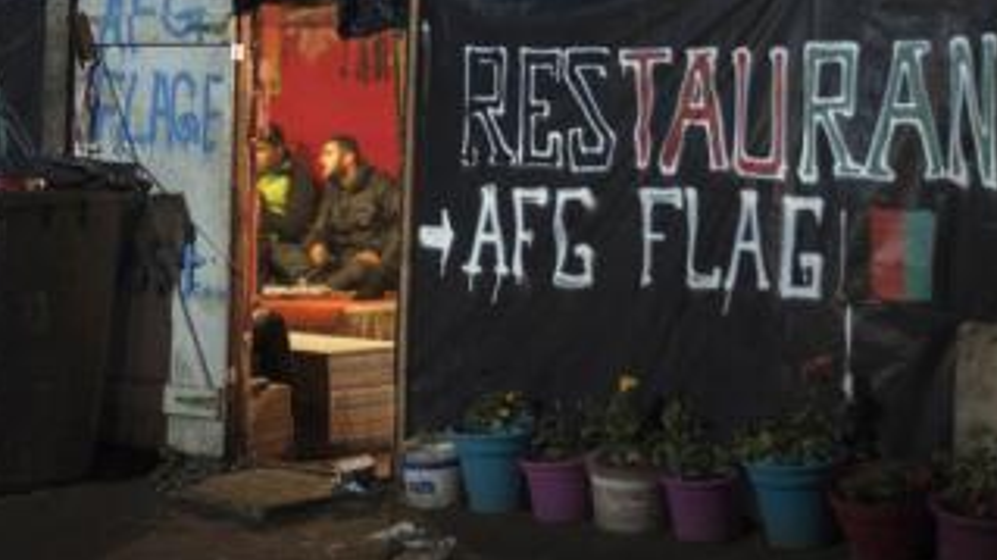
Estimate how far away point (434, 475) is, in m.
9.000
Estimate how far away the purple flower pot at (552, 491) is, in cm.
860.9
